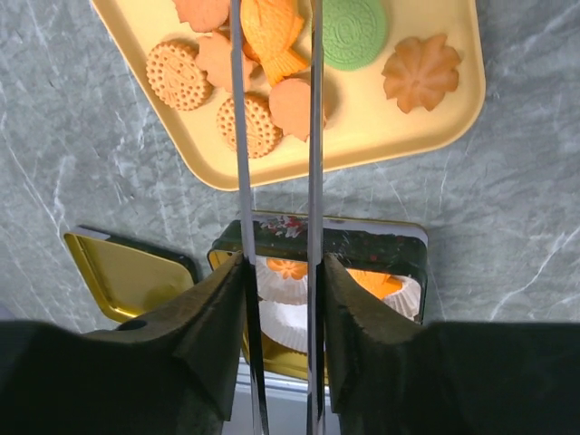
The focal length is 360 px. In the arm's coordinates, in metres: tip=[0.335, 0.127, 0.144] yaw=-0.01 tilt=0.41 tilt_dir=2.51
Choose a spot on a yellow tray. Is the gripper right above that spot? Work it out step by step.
Yellow tray: at (367, 130)
Going straight down, the gripper lands at: (352, 137)
Gap right in the image ≈ 0.009 m
Gap up in the image ≈ 0.006 m
Image right, in the arm's axes = (cos(yaw), sin(yaw)) = (cos(-0.01), sin(-0.01)) = (1.000, -0.010)
Image up, in the arm's axes = (-sin(yaw), cos(yaw)) = (0.010, 1.000)
Move = gap right × image right + gap up × image up = 0.009 × (1.000, -0.010) + 0.006 × (0.010, 1.000) = (0.009, 0.006) m
Target = tip + move = (0.335, 0.127) + (0.009, 0.006) = (0.344, 0.133) m
Length of the move = √(0.009² + 0.006²) = 0.011 m
Lined up (within 0.02 m)? 0.011 < 0.02, so yes
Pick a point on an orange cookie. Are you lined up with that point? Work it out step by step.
Orange cookie: at (178, 82)
Going straight down, the gripper lands at: (352, 137)
Gap right in the image ≈ -0.125 m
Gap up in the image ≈ 0.030 m
Image right, in the arm's axes = (cos(yaw), sin(yaw)) = (cos(-0.01), sin(-0.01)) = (1.000, -0.010)
Image up, in the arm's axes = (-sin(yaw), cos(yaw)) = (0.010, 1.000)
Move = gap right × image right + gap up × image up = -0.125 × (1.000, -0.010) + 0.030 × (0.010, 1.000) = (-0.125, 0.031) m
Target = tip + move = (0.335, 0.127) + (-0.125, 0.031) = (0.210, 0.158) m
Length of the move = √((-0.125)² + 0.031²) = 0.129 m
Lined up (within 0.02 m)? 0.129 ≥ 0.02, so no
